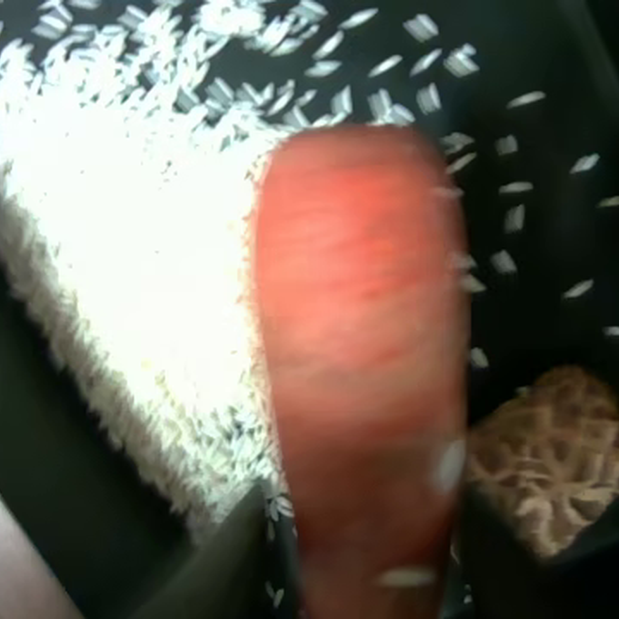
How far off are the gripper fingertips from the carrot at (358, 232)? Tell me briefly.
Distance from the claw tips to the carrot at (358, 232) is estimated at 5.0 centimetres.

